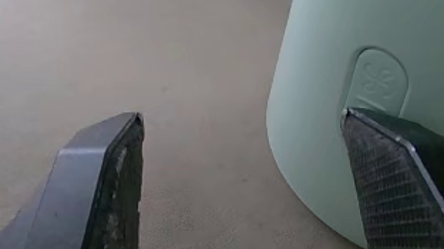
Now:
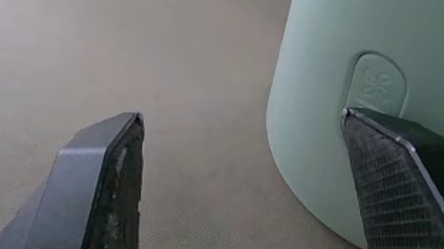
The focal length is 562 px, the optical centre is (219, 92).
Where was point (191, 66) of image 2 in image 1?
[197, 59]
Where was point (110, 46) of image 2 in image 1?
[116, 39]
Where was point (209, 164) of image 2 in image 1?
[216, 155]
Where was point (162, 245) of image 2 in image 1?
[169, 234]
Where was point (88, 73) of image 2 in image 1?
[95, 65]
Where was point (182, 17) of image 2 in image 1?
[188, 11]
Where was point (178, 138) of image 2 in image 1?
[184, 130]
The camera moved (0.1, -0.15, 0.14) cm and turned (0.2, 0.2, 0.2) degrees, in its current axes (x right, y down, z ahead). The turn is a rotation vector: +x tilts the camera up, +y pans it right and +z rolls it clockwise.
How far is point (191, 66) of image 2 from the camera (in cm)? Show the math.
In image 1: (197, 59)
Lens distortion: small
With the camera's turn undone = (197, 59) rotated by (-0.2, -0.2, -0.2) degrees = (195, 61)
Shift in y = 61 − 66 = -5 px, too small to triangulate
Depth ≈ 16.1 cm
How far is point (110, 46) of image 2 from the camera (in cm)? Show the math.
In image 1: (116, 39)
Lens distortion: small
With the camera's turn undone = (116, 39) rotated by (-0.2, -0.2, -0.2) degrees = (114, 41)
Shift in y = 41 − 46 = -5 px, too small to triangulate
Depth ≈ 16.7 cm
